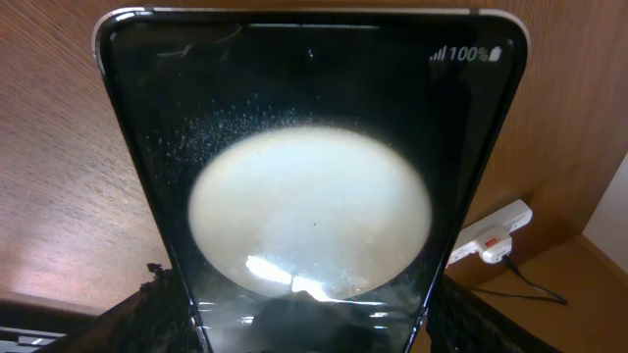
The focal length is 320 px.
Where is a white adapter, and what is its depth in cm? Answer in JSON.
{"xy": [485, 238], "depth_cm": 49.6}
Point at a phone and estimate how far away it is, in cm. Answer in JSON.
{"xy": [267, 88], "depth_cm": 6.1}
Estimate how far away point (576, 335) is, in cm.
70.8
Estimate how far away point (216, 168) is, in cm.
6.9
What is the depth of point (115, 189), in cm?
24.9
